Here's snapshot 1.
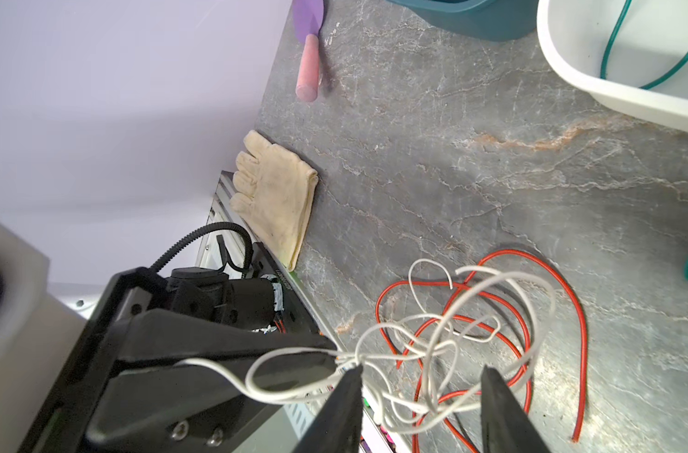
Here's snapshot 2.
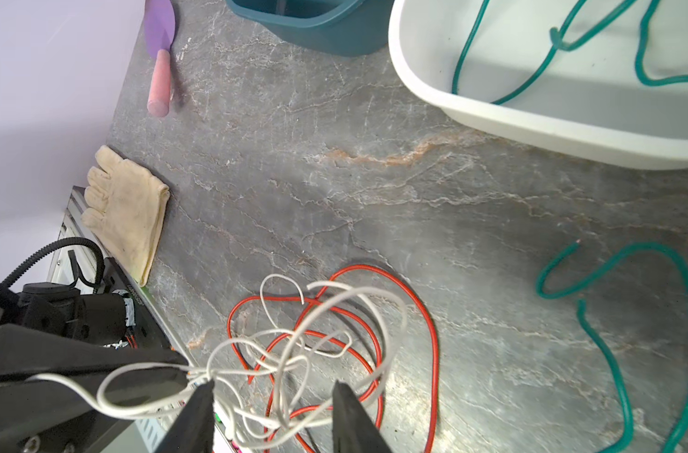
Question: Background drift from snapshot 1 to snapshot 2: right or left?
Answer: left

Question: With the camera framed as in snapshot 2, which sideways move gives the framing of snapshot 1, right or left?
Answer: left

